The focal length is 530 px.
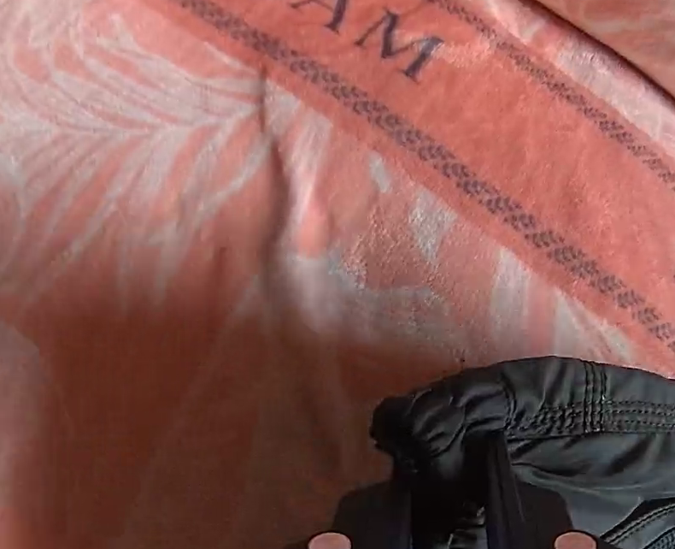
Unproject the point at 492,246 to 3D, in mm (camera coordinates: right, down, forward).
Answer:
(69, -13, 228)

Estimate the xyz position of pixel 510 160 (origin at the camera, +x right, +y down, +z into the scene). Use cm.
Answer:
(8.6, -5.9, 25.1)

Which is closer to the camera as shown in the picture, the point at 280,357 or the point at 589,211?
the point at 280,357

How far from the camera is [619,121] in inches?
11.29

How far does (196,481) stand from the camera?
0.561 ft

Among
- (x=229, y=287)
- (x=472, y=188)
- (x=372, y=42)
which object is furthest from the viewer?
(x=372, y=42)

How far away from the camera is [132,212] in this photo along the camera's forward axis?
20.6 centimetres

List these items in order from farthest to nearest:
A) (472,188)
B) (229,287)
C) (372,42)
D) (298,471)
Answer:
(372,42), (472,188), (229,287), (298,471)

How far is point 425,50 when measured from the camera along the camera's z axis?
0.272 m

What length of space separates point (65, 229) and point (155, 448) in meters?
0.095

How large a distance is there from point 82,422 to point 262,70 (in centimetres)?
17.8

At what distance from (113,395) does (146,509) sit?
0.042 meters

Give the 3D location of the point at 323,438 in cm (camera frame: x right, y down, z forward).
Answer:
(-0.6, 5.9, 18.5)

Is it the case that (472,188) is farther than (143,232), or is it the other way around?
(472,188)

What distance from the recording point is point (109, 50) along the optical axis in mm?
233

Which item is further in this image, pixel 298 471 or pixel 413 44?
pixel 413 44

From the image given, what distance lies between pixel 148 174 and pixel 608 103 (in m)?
0.272

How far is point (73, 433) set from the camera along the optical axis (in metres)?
0.168

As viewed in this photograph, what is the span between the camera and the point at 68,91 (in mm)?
221

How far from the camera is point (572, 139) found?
26.8 cm

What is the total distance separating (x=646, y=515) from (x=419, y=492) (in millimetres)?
120

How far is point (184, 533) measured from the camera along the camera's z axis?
163 millimetres

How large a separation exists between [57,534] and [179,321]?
9.3cm
